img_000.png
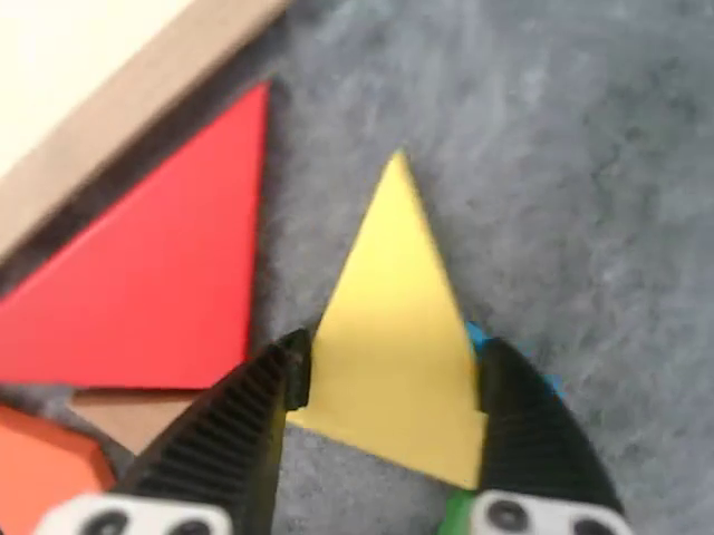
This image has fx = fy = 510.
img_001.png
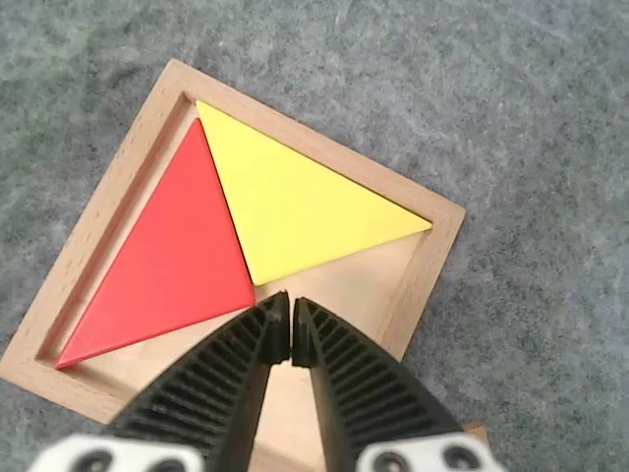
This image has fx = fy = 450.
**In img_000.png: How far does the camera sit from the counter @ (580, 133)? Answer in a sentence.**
The image puts the counter @ (580, 133) at a depth of 116 millimeters.

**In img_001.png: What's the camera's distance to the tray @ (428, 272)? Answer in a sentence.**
The depth at the tray @ (428, 272) is 163 millimeters.

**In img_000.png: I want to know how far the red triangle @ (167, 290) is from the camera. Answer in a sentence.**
The camera sees the red triangle @ (167, 290) at a depth of 108 millimeters.

